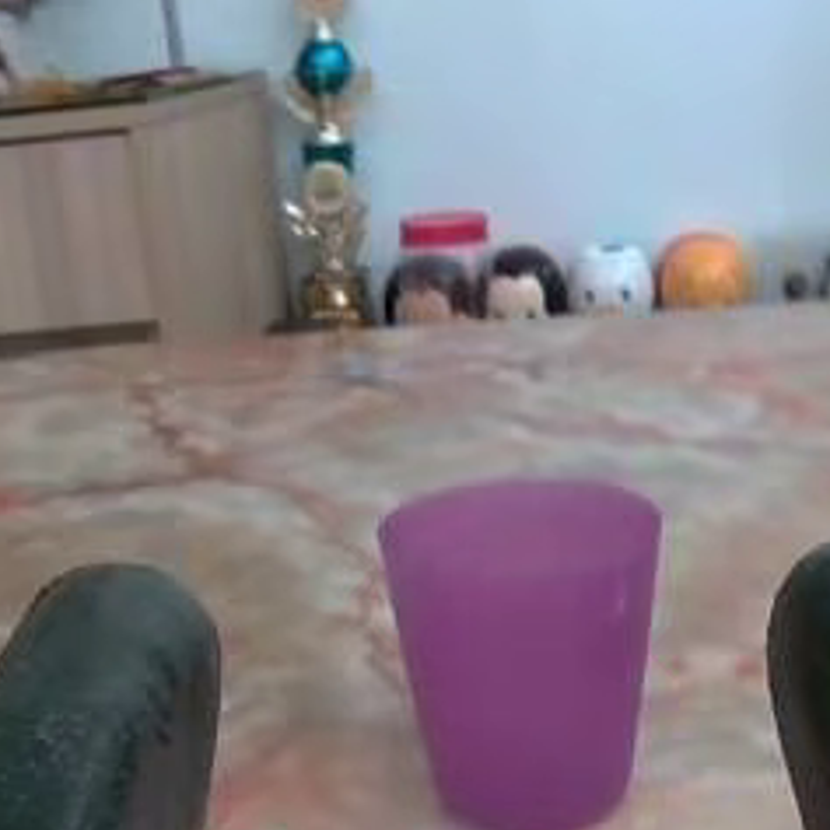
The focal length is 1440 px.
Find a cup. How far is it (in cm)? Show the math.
Position in the image: (520, 579)
Opposite edges: (407, 660), (646, 660)
Size in pixels = 646 − 407 = 239 px
Real size ≈ 6.1 cm
Depth = focal length × real size ÷ size in pixels = 1440 × 6.1 ÷ 239 = 36.8 cm
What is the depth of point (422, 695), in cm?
37.7
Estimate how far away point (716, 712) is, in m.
0.440
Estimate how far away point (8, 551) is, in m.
0.642
